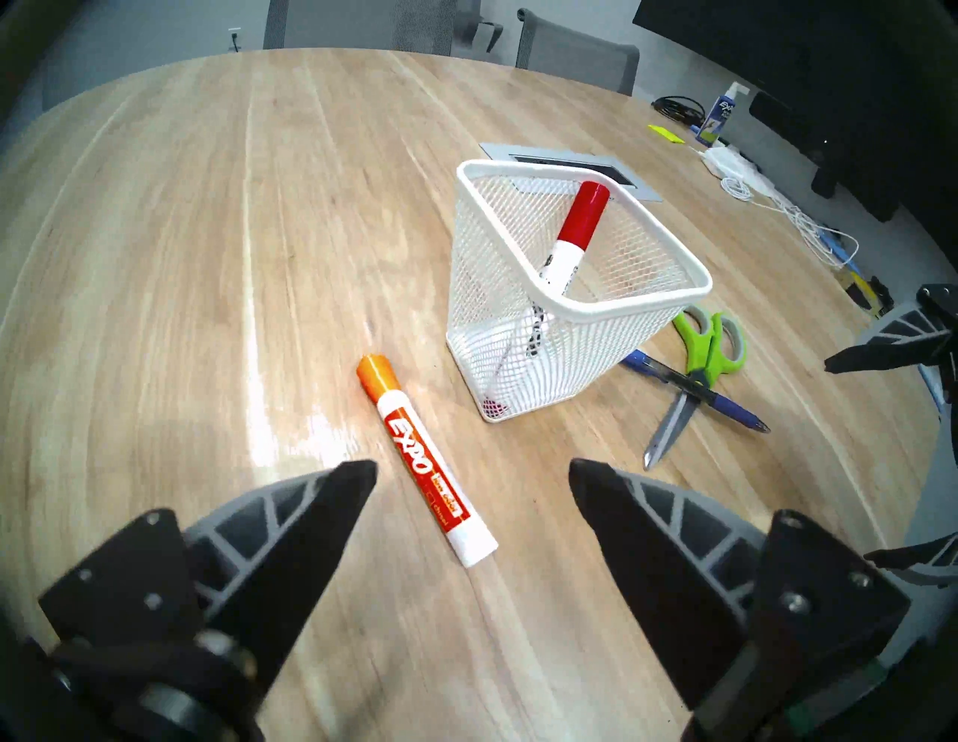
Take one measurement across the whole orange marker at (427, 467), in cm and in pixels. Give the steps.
Real size ≈ 11.9 cm
Opposite edges: (362, 357), (482, 559)
Size in pixels = √((482 - 362)² + (559 - 357)²) = 235 px
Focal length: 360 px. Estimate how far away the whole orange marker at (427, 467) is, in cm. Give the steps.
Depth = focal length × real size / size in pixels = 360 × 11.9 / 235 = 18.2 cm
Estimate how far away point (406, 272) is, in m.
0.269
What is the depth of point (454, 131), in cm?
45.2
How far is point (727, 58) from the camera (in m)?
0.784
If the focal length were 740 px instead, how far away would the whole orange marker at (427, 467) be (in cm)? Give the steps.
Depth = focal length × real size / size in pixels = 740 × 11.9 / 235 = 37.5 cm
